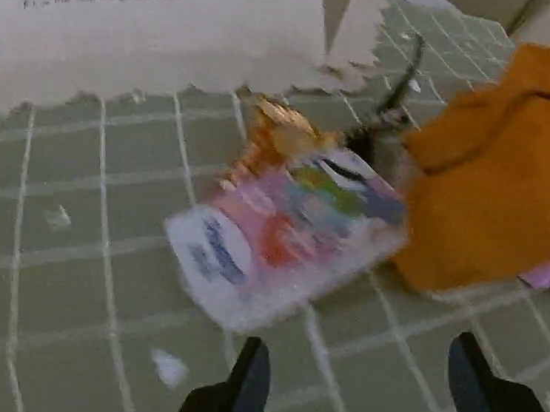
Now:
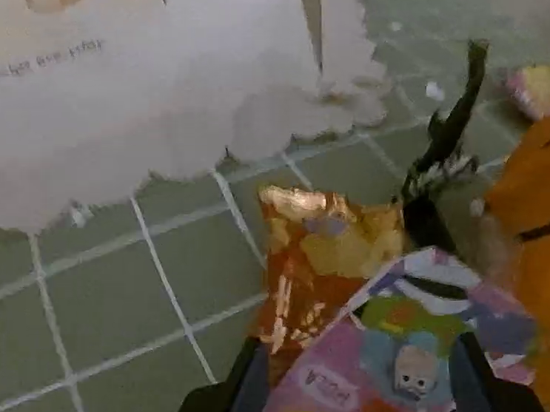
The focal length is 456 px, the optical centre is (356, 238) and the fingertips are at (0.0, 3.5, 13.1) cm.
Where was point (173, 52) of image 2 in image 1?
[225, 12]
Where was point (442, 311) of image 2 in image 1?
[345, 186]
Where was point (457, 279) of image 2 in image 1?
[360, 171]
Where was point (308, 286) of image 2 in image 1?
[267, 153]
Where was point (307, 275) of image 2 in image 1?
[269, 148]
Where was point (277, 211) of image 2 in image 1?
[262, 111]
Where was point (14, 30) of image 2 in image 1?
out of view
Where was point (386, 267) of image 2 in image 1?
[315, 151]
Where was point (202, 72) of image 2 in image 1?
[241, 30]
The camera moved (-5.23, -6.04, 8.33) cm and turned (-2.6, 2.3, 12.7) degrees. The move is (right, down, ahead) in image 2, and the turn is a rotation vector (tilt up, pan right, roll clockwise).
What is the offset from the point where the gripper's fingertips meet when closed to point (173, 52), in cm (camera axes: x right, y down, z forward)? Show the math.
Match in image 1: (225, 12)
Lens distortion: too large to triangulate
Estimated depth ~ 19.7 cm
Right of the camera ~ -9.0 cm
Down from the camera ~ -9.1 cm
Offset = (right, down, depth) - fingertips = (-9.0, -9.1, 19.7) - (0.0, 3.5, 13.1) = (-9.0, -12.6, 6.6) cm
Would closing now pinch that exact spot? no
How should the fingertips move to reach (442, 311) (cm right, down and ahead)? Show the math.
Match in image 1: (345, 186)
Lens distortion: small
Corrected for the turn = (345, 186) rotated by (2.6, -2.3, -12.7) degrees = (313, 171)
Parallax in y = 171 - 311 = -140 px
Pixels from centre = 171 - 238 = -67 px
Depth = (focal length * move down - pixels from centre * move ahead) / parallax = (456 * (-6.04) - (-67) * 8.33) / (-140) = (-2754.24 - (-558.11)) / (-140) = -2196.13 / (-140) = 15.7 cm
Right of the camera = (x - centre x) * depth / focal length = (442 - 356) * 15.7 / 456 = 3.0 cm
Down from the camera = (y - centre y) * depth / focal length = (311 - 238) * 15.7 / 456 = 2.5 cm
Offset = (right, down, depth) - fingertips = (3.0, 2.5, 15.7) - (0.0, 3.5, 13.1) = (3.0, -1.0, 2.6) cm
Would closing now pinch that exact spot? no
